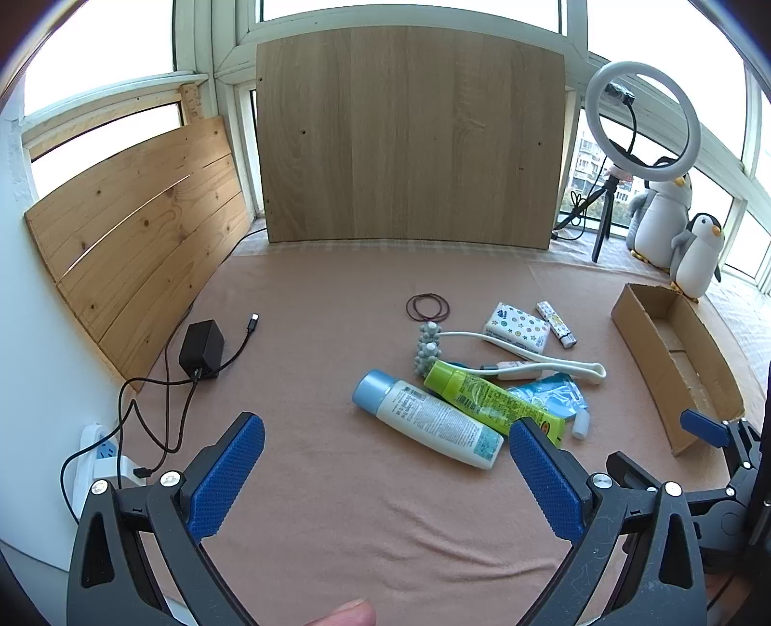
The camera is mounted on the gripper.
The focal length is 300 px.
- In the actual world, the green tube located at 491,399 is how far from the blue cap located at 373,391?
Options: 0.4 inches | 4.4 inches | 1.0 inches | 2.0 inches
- 4.4 inches
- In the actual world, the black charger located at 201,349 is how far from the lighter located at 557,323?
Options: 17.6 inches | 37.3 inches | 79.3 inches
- 17.6 inches
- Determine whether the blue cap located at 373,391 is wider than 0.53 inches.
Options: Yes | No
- Yes
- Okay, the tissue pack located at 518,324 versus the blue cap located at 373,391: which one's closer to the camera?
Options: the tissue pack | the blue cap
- the blue cap
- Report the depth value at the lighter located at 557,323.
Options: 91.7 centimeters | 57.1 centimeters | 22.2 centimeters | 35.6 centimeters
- 35.6 centimeters
